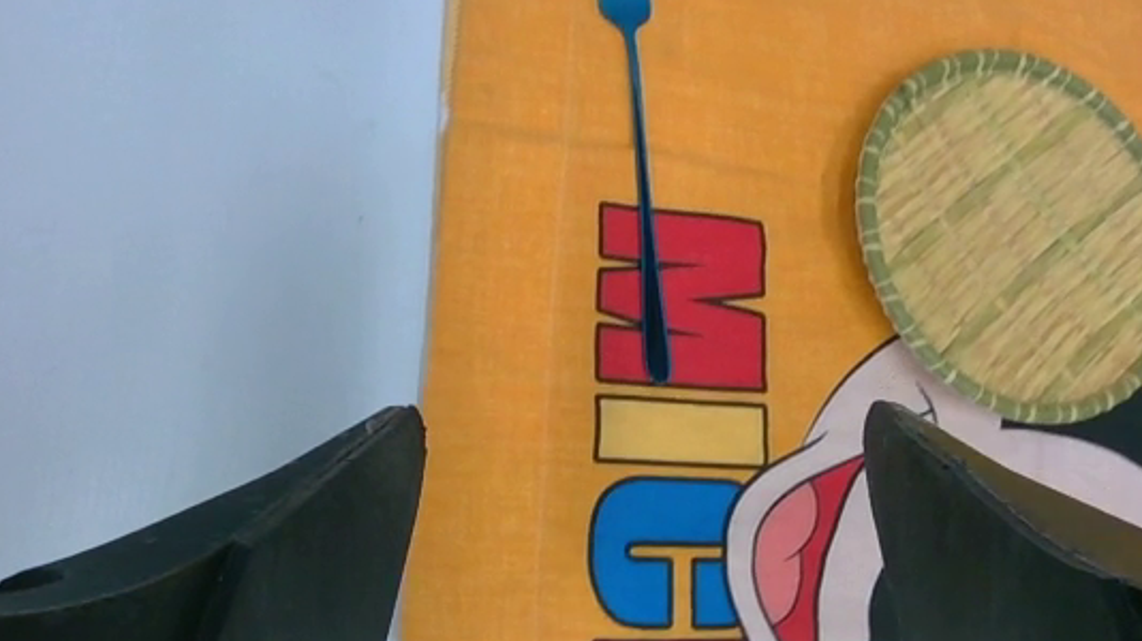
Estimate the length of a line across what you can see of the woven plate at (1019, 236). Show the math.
Actual span ~ 17.9 cm
Edges: (920, 69), (1119, 400)
Span in the image = sqrt((1119 - 920)**2 + (400 - 69)**2) = 386 px
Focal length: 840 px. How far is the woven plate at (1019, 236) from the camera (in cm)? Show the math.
Distance = focal length * actual span / span in the image = 840 * 17.9 / 386 = 39.0 cm
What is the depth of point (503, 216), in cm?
33.6
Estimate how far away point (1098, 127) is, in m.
0.415
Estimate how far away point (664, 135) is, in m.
0.363
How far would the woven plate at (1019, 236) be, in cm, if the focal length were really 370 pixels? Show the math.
Distance = focal length * actual span / span in the image = 370 * 17.9 / 386 = 17.2 cm
